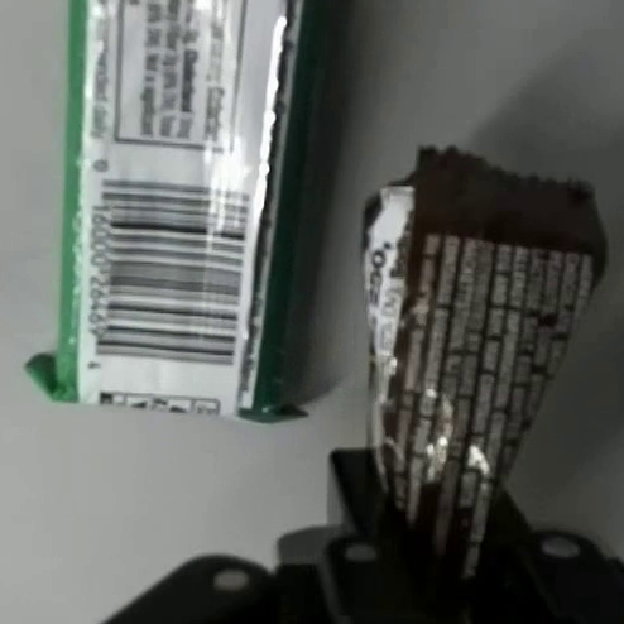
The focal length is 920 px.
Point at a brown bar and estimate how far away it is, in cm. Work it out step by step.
Pixel: (488, 336)
Edge pixels: (383, 480), (513, 173)
Size in the image = sqrt((513 - 383)^2 + (480 - 173)^2) = 333 px
Actual size: about 4.8 cm
Distance = focal length * actual size / size in the image = 920 * 4.8 / 333 = 13.3 cm
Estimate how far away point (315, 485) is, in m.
0.209
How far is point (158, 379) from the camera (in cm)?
16.8
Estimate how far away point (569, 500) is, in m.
0.210
